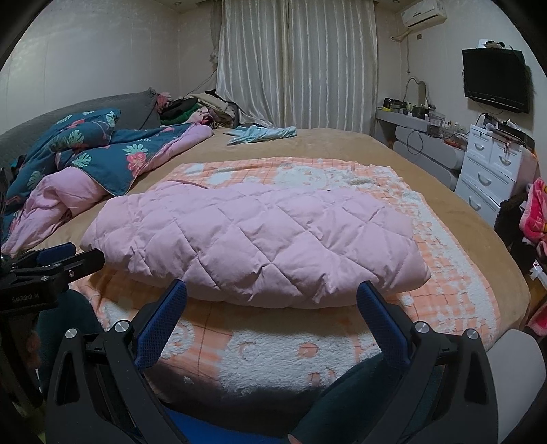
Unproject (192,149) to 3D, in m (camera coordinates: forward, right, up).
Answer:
(1.265, -0.532, 0.502)

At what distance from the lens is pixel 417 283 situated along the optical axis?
21.4 cm

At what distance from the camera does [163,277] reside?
0.26 meters

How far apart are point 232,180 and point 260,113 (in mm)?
2310

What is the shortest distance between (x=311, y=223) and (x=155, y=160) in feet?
3.09

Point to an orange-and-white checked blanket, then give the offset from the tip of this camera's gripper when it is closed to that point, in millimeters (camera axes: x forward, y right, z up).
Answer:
(273, 345), offset (123, 1, -129)

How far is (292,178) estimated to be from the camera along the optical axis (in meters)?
0.73

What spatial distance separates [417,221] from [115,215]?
689 millimetres

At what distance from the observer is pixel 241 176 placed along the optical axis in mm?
770

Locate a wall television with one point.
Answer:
(493,80)

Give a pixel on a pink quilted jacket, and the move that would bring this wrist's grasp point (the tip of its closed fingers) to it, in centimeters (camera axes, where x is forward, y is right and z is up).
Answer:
(253,239), offset (14.9, -2.6, 1.7)

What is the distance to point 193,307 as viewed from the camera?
297 mm

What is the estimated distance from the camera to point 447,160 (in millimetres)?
1164

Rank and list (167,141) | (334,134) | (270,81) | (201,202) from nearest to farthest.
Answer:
(201,202)
(167,141)
(334,134)
(270,81)

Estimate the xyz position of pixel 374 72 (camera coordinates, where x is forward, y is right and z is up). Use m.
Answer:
(2.087, 1.431, 2.110)

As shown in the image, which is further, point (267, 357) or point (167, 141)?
point (167, 141)

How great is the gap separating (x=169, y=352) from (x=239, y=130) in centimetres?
169.6

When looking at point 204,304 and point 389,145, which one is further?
point 389,145

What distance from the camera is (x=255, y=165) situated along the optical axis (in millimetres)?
838

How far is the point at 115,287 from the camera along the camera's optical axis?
31.5cm
